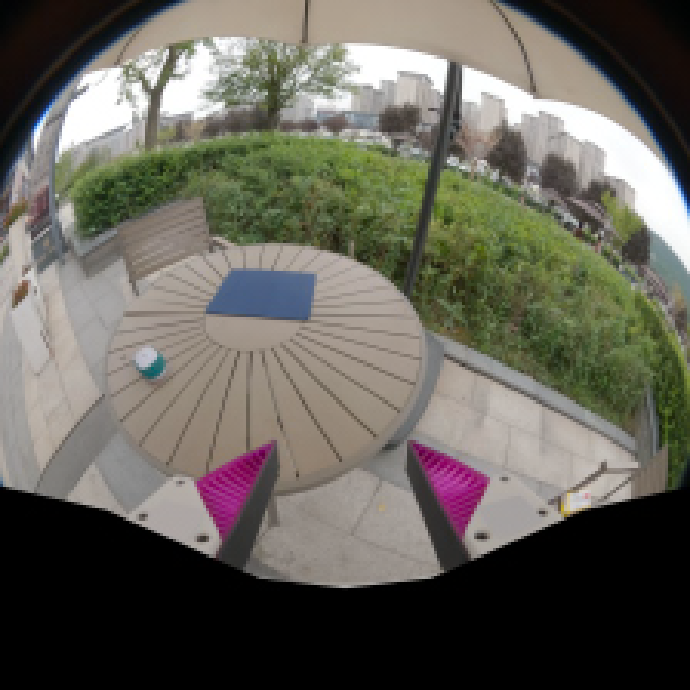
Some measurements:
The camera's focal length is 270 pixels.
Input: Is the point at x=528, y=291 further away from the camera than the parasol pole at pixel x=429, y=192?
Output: yes
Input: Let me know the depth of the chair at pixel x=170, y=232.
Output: 98.0 cm
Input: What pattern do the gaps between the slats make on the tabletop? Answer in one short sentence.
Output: The gaps spread outward from the middle of the tabletop like the spokes of a wheel.
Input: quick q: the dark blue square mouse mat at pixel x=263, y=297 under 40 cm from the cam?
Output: no
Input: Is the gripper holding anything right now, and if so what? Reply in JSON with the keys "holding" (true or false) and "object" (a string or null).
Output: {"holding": false, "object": null}
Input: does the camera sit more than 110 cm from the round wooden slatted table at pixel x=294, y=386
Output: no
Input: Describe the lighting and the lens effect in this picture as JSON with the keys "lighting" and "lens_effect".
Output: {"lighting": "outdoor daylight under a pale sky", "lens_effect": "strong fisheye distortion with dark edges"}
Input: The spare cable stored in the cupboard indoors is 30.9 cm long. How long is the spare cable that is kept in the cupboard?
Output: 30.9 cm
